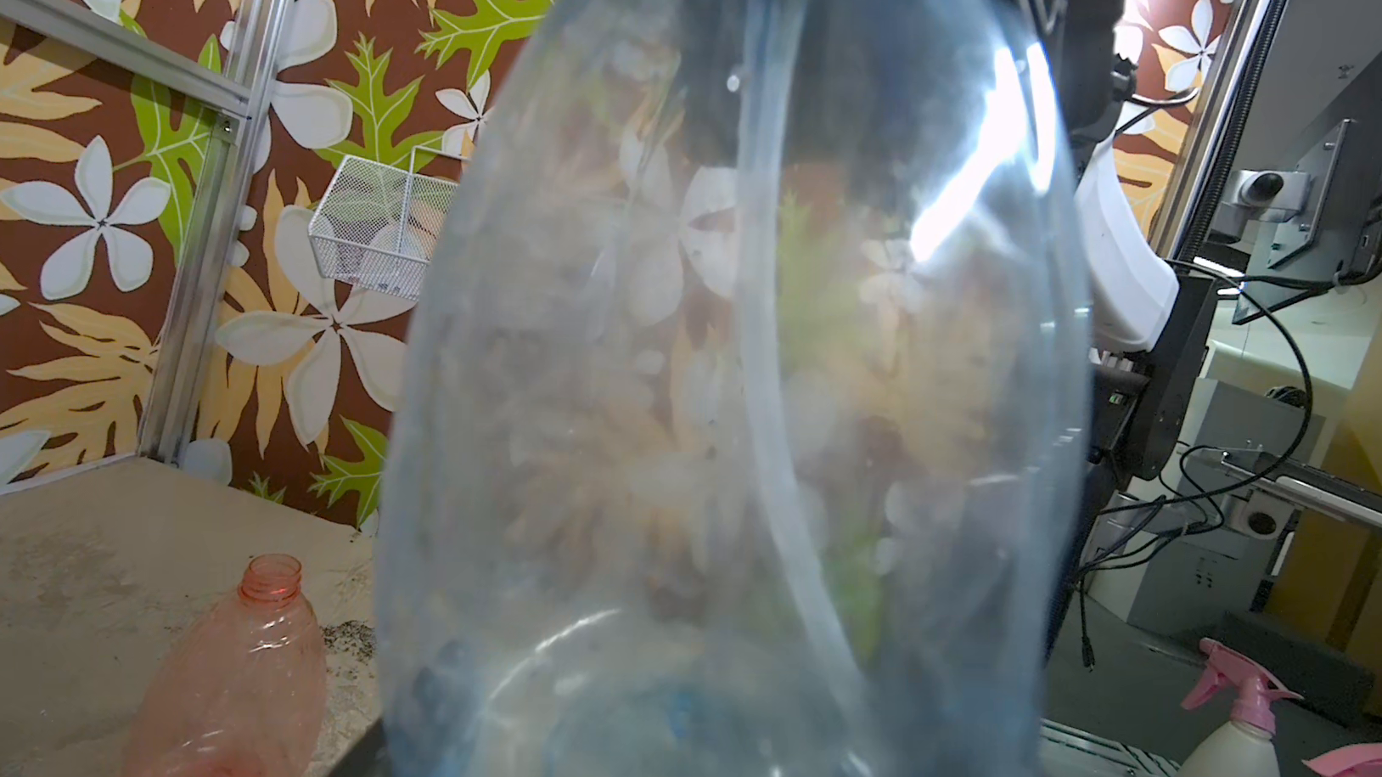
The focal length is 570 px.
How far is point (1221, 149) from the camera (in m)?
0.588
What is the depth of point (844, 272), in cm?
7.8
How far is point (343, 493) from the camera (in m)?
0.702
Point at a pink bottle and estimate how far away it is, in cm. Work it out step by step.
Pixel: (229, 718)
Edges: (160, 669), (314, 746)
Apparent span = √((314 − 160)² + (746 − 669)²) = 172 px
Actual span ≈ 9.4 cm
Distance = focal length × actual span ÷ apparent span = 570 × 9.4 ÷ 172 = 31.2 cm
